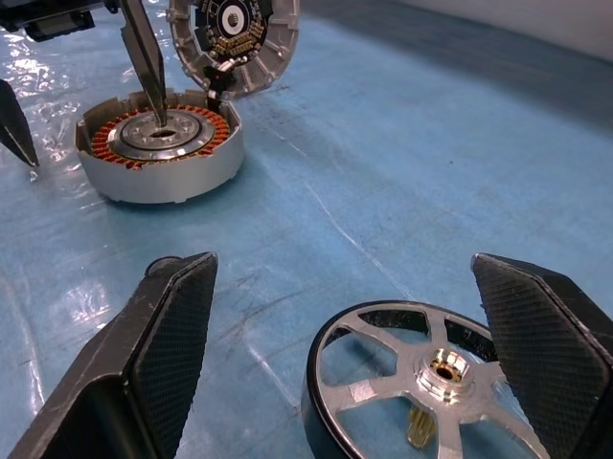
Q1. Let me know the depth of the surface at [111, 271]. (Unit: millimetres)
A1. 180 mm.

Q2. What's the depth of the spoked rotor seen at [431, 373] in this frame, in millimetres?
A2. 115 mm.

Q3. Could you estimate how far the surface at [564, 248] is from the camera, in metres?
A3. 0.200 m.

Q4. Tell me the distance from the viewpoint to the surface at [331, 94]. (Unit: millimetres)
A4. 334 mm.

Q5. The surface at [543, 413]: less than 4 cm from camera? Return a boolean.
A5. False

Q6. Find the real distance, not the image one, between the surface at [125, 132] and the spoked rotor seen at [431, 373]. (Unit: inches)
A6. 8.0 in.

